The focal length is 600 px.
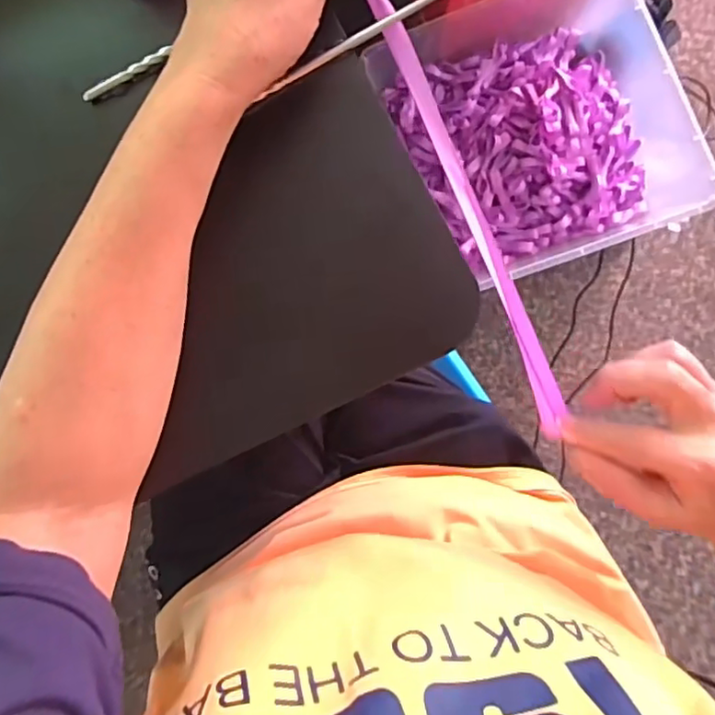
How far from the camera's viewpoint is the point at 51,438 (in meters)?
0.26

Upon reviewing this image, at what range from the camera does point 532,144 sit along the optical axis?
67.7cm

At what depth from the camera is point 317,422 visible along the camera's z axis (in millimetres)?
541

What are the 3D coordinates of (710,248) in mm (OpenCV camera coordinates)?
(589, -192, 1061)

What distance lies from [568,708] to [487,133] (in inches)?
23.18

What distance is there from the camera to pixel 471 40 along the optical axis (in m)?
0.71

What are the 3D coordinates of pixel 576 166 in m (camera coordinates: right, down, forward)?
(0.246, -0.222, 0.688)

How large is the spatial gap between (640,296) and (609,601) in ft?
2.45

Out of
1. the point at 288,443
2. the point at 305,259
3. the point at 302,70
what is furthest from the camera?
the point at 288,443

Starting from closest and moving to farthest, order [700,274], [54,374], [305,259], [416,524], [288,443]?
[54,374] → [305,259] → [416,524] → [288,443] → [700,274]

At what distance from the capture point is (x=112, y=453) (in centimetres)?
28.7

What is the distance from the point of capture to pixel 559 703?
274 mm

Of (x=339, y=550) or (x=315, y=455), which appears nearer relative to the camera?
(x=339, y=550)

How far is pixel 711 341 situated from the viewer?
106.9 cm

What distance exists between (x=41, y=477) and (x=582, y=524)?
0.42 m

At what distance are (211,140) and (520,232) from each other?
54.3 centimetres

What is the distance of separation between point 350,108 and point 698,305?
0.94 meters

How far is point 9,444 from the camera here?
25.6 centimetres

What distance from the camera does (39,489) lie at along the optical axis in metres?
0.26

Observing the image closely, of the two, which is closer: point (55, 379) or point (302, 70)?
point (55, 379)

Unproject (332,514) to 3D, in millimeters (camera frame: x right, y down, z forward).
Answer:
(-21, 111, 452)

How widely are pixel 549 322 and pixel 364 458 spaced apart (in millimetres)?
665

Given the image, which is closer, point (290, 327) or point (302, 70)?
point (302, 70)
